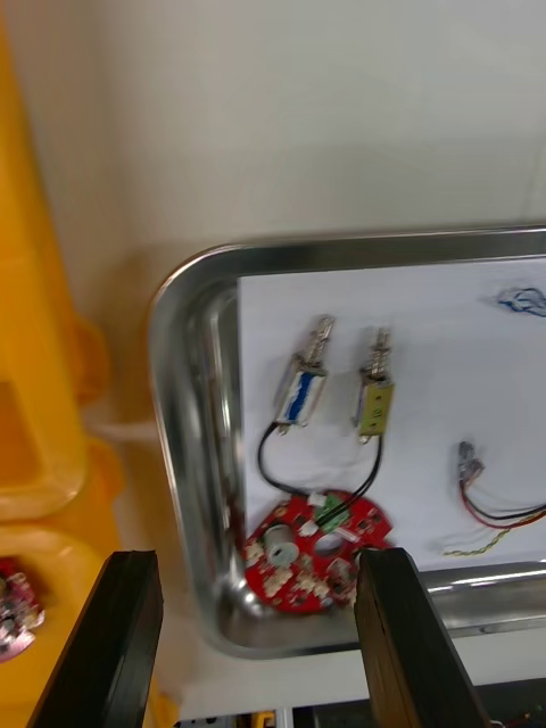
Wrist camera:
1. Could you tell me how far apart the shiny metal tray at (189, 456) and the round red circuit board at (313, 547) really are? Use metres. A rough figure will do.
0.11
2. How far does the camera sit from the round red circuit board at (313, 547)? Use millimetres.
261
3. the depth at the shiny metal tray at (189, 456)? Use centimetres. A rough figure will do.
21
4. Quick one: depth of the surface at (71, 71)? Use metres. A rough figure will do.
0.15
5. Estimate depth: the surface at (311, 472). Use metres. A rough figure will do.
0.24
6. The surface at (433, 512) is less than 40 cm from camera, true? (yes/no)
yes
